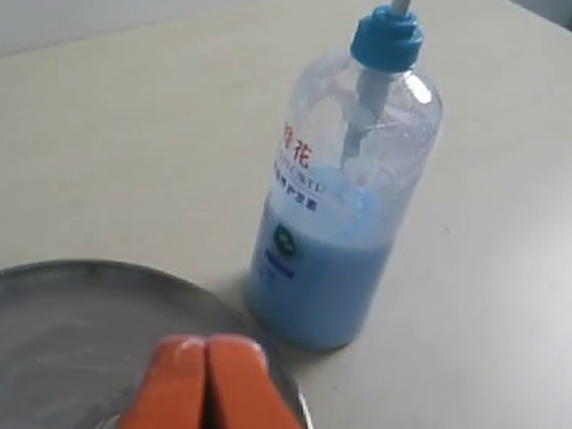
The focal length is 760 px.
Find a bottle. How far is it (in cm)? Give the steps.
Location: (359, 129)
Edge pixels: (290, 112), (426, 158)
Apparent size = √((426 - 290)² + (158 - 112)²) = 144 px
Actual size ≈ 7.7 cm
Depth = focal length × actual size / apparent size = 760 × 7.7 / 144 = 40.6 cm
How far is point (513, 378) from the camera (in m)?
0.500
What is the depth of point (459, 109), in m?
0.760
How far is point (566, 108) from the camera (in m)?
0.790
